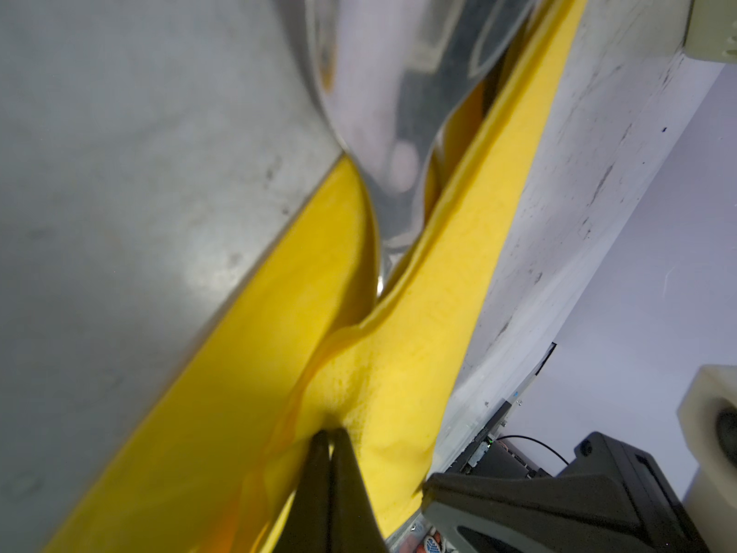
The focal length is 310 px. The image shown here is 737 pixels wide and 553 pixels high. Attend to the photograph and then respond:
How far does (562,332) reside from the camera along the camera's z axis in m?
0.654

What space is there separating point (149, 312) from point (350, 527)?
5.4 centimetres

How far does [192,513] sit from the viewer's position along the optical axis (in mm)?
61

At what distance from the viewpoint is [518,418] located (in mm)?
767

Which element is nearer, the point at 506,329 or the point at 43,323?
the point at 43,323

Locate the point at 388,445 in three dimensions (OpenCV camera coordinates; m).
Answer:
(0.006, 0.053, 0.106)

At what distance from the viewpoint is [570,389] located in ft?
2.203

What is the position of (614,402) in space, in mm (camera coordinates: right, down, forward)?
(443, 214, 628)

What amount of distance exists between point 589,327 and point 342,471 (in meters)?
0.678

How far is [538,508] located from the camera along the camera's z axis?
0.140 metres

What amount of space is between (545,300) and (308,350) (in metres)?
0.288

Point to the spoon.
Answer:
[381, 120]

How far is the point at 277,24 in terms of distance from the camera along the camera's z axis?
0.035 meters

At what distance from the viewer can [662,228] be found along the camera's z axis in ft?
1.685

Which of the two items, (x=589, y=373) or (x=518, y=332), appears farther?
(x=589, y=373)

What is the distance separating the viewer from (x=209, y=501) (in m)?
0.063

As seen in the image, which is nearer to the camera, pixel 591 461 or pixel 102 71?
pixel 102 71

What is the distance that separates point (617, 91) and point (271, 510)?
0.199 m
